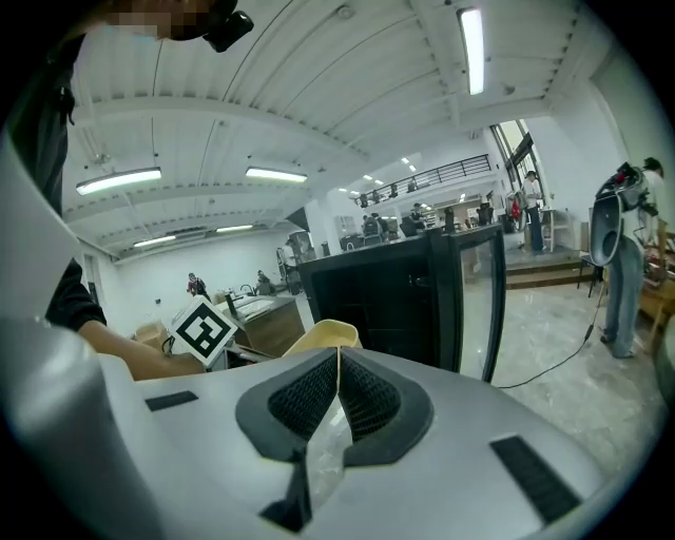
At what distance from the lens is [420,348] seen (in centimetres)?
50.0

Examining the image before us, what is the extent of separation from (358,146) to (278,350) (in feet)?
11.249

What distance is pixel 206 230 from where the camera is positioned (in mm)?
3985

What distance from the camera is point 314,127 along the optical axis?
185.7 centimetres

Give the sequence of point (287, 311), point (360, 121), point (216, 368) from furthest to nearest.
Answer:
point (360, 121)
point (287, 311)
point (216, 368)

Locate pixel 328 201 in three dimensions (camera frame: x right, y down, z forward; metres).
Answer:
(-0.273, -1.818, 4.121)

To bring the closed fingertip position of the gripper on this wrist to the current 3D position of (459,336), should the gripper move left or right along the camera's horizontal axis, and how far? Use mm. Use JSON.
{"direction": "right", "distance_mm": 242}

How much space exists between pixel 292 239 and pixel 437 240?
4.962 m

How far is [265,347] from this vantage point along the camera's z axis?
1050 millimetres

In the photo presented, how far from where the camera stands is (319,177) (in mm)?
3556

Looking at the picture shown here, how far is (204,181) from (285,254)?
2.927m

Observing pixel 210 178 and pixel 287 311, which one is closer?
pixel 287 311

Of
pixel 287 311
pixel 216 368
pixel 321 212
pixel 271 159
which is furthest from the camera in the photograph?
pixel 321 212

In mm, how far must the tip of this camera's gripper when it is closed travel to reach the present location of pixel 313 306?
385

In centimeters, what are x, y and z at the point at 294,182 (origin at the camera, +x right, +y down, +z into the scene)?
(-107.4, -211.1, 355.8)

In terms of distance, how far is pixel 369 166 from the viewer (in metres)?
3.386

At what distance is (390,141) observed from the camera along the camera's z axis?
8.428 ft

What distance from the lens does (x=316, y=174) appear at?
337.1 centimetres

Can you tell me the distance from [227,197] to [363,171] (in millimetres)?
3322

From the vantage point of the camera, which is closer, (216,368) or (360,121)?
(216,368)

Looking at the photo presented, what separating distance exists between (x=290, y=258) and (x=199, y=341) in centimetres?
485.7

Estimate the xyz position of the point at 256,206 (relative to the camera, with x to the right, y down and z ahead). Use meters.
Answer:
(-2.348, -1.806, 4.112)

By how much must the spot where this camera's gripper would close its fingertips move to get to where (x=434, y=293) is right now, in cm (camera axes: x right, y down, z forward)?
(20.0, -0.3, 18.6)

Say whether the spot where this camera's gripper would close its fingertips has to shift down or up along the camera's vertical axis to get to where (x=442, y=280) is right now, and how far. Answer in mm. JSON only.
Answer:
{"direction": "up", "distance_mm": 33}

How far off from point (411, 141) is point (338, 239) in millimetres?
2906

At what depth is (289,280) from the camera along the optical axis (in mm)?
4622

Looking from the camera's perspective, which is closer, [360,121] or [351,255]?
[351,255]
